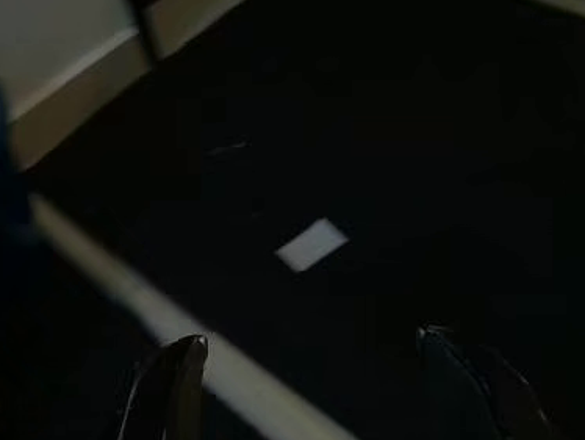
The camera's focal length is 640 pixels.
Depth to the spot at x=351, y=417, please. 805 mm
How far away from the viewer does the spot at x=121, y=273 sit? 980 mm
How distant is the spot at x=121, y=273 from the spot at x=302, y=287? 285 mm
